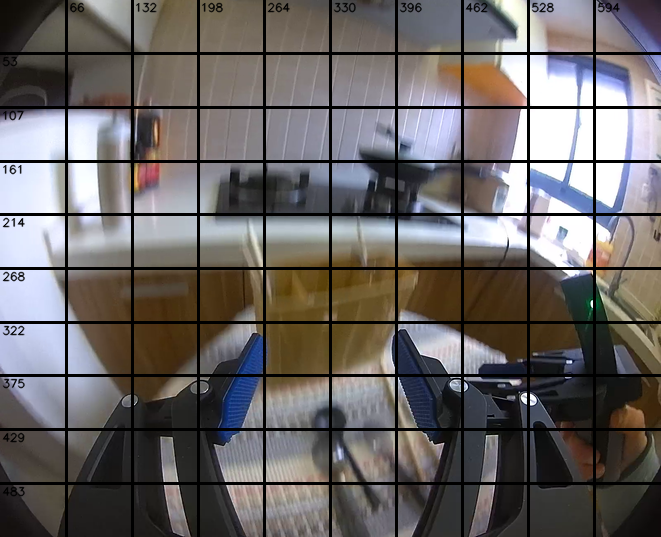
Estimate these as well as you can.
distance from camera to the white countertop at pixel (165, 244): 33.4 centimeters
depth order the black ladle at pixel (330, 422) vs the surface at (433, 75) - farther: the surface at (433, 75)
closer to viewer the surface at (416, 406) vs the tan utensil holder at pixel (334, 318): the surface at (416, 406)
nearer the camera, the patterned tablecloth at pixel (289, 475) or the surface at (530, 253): the patterned tablecloth at pixel (289, 475)
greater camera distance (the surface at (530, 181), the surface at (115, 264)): the surface at (530, 181)
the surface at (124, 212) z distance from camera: 34.4 centimeters
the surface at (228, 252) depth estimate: 38.3 centimeters
